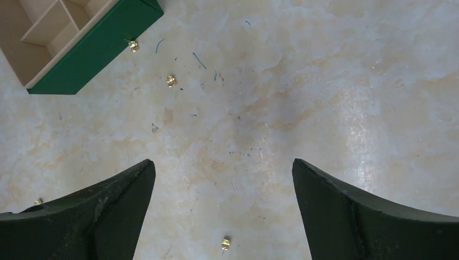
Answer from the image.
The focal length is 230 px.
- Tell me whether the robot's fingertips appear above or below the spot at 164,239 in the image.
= above
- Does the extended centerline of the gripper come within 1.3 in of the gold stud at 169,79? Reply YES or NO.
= NO
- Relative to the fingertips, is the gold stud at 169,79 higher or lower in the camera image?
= higher
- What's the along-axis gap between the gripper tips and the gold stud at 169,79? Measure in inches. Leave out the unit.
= 5.7
